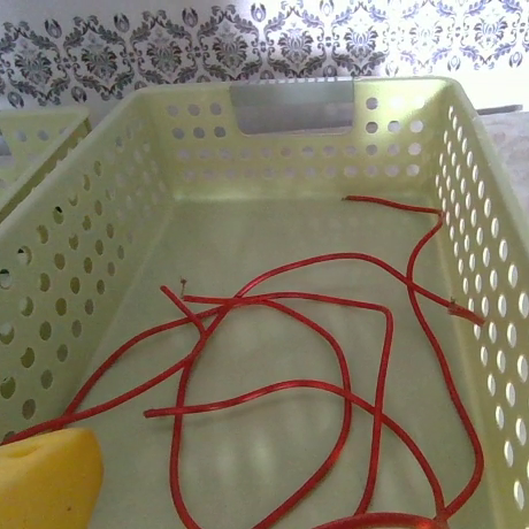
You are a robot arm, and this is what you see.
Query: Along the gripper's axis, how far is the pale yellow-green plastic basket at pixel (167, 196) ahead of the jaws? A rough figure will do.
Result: about 25 cm
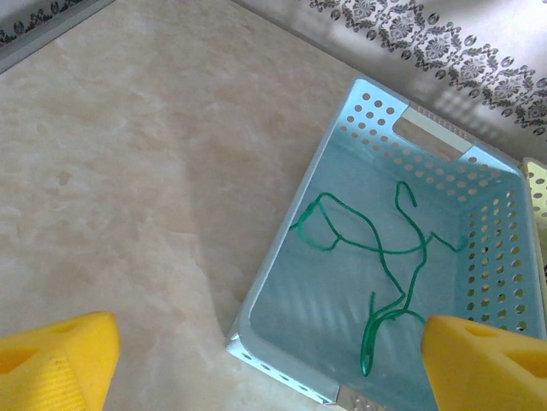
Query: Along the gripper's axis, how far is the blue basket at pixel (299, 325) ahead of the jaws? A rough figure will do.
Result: about 13 cm
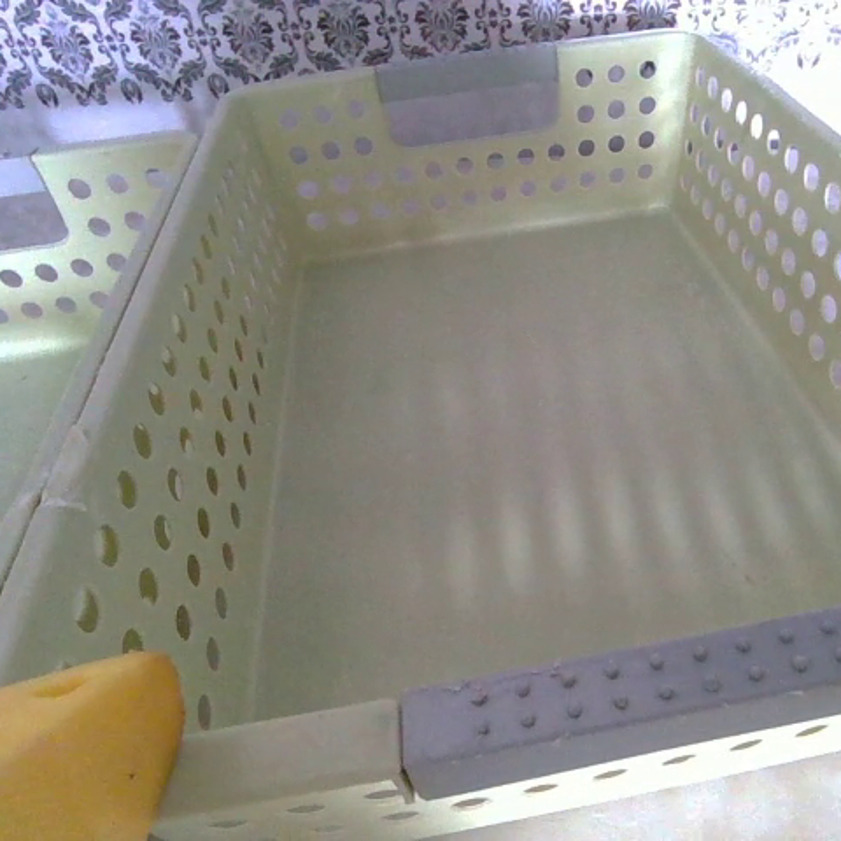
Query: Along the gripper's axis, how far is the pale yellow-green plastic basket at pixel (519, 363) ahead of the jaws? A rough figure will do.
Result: about 19 cm
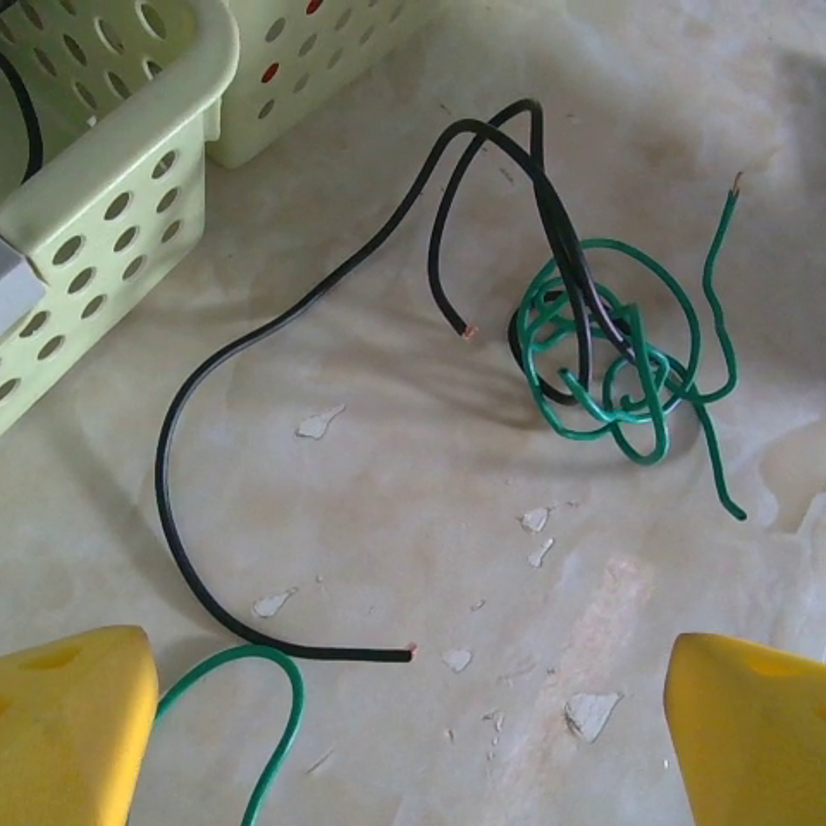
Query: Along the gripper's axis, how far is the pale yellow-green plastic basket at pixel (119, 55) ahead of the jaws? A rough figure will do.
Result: about 11 cm
